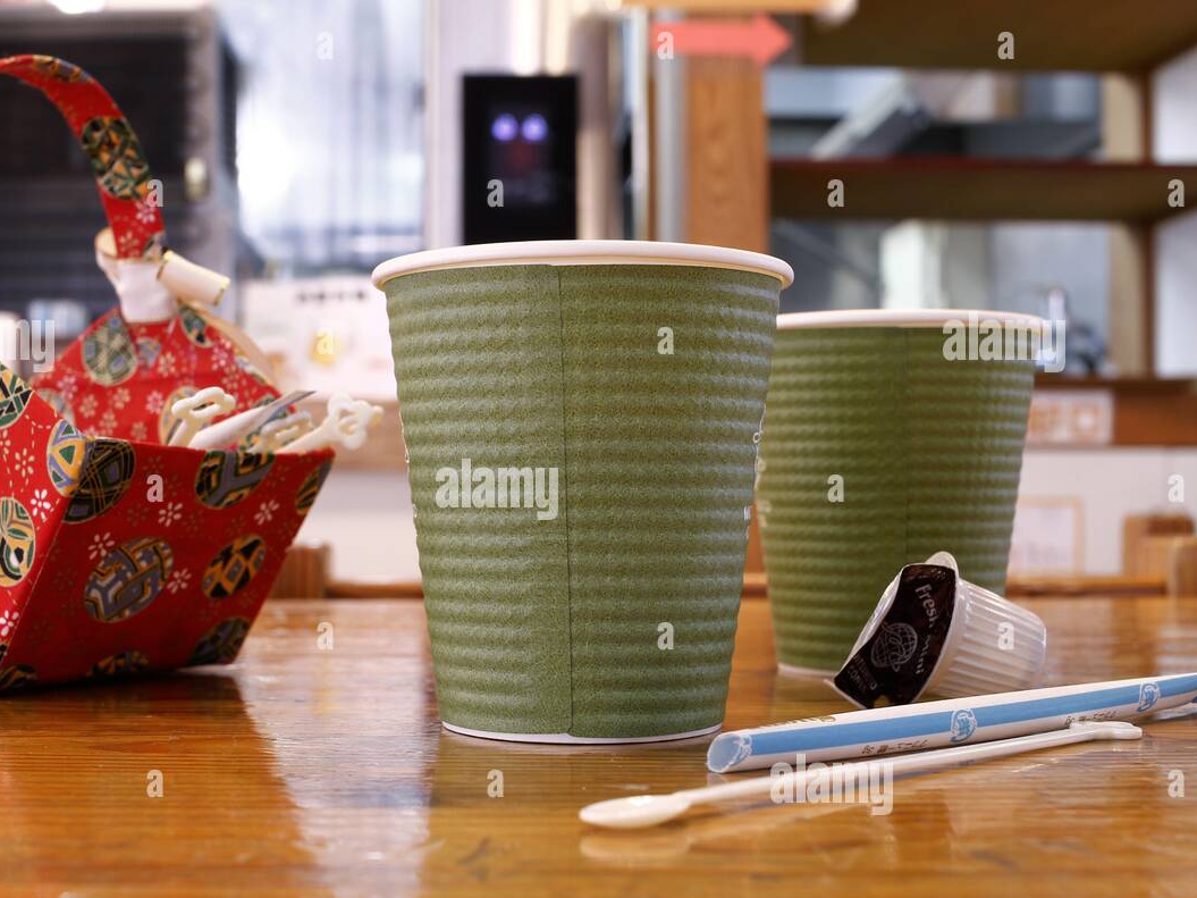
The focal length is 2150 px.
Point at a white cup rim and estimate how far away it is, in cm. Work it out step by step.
Pixel: (583, 256)
Edge pixels: (373, 270), (783, 261)
Span in the image = sqrt((783 - 373)^2 + (270 - 261)^2) = 410 px
Physical span: about 8.0 cm
Depth = focal length * physical span / span in the image = 2150 * 8.0 / 410 = 42.0 cm
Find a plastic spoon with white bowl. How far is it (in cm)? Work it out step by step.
Pixel: (836, 774)
Edge pixels: (580, 819), (1132, 726)
Span in the image = sqrt((1132 - 580)^2 + (819 - 726)^2) = 560 px
Physical span: about 9.5 cm
Depth = focal length * physical span / span in the image = 2150 * 9.5 / 560 = 36.5 cm
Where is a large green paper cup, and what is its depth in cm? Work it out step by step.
Pixel: (583, 476)
Edge pixels: (583, 245), (583, 741)
Span in the image = 741 - 245 = 496 px
Physical span: about 9.8 cm
Depth = focal length * physical span / span in the image = 2150 * 9.8 / 496 = 42.5 cm
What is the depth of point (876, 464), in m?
0.52
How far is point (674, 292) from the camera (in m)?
0.42
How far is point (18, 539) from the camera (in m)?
0.48
